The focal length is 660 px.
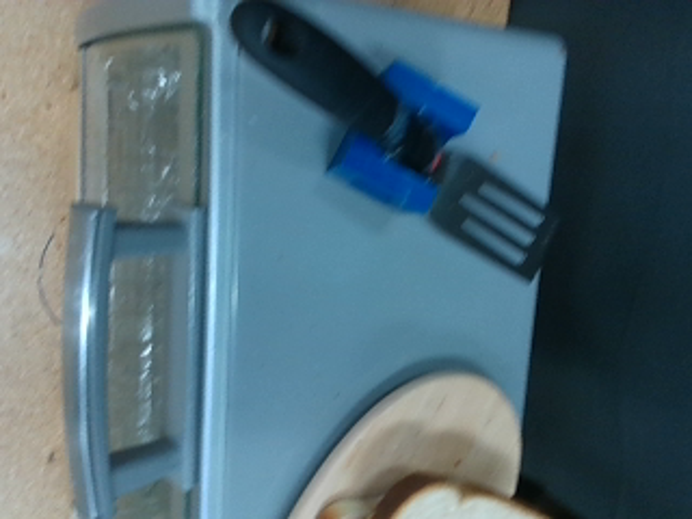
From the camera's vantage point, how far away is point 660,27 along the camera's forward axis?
0.481m

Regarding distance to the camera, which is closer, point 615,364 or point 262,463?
point 262,463

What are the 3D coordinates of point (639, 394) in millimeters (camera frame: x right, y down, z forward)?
(205, 100, 484)

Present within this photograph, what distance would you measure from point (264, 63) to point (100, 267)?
10.0cm

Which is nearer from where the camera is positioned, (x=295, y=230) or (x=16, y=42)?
(x=295, y=230)

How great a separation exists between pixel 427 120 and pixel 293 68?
65 millimetres

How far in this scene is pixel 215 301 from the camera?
0.941 feet

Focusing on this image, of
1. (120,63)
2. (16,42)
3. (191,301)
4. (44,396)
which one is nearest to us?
(191,301)

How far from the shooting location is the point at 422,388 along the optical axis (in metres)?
0.322

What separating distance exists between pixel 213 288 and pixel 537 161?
0.181 meters

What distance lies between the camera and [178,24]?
0.276m

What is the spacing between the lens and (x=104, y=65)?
36.6cm

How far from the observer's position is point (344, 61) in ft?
0.752

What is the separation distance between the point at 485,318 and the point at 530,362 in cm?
23.7

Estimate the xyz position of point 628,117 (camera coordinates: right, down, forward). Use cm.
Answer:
(20.3, -10.4, 49.9)

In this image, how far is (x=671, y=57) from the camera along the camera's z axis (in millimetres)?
473

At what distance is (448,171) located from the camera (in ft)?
1.049

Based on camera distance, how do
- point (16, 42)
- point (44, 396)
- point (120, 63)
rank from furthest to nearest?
point (44, 396) → point (16, 42) → point (120, 63)

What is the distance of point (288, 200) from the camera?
29.1 centimetres

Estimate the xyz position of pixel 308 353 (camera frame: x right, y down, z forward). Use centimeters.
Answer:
(-2.3, 4.5, 31.0)

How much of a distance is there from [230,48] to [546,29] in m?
0.392

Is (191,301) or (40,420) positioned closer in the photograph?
(191,301)

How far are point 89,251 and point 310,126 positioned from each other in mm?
105
